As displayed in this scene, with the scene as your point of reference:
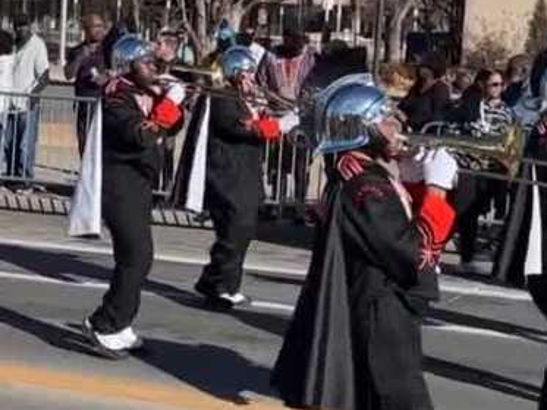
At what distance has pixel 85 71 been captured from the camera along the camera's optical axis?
17653mm

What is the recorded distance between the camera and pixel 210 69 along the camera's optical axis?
11.9 m

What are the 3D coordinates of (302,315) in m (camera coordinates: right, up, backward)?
(0.11, -0.41, -6.45)

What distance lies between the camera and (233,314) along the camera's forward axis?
40.3 feet

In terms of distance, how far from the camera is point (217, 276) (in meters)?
12.4

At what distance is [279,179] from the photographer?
54.8 feet

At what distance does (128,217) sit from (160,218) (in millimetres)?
6714

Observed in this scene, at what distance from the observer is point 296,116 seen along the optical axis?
11209 mm

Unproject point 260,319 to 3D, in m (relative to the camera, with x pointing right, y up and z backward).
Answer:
(-0.09, -0.80, -12.11)

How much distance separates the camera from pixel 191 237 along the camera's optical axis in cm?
1621

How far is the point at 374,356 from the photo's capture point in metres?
6.26

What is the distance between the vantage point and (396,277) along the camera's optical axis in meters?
6.30

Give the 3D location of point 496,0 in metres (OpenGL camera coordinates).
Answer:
(5.06, 4.68, -40.84)

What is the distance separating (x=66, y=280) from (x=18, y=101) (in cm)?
489

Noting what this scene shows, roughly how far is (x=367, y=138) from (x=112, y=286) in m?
4.57
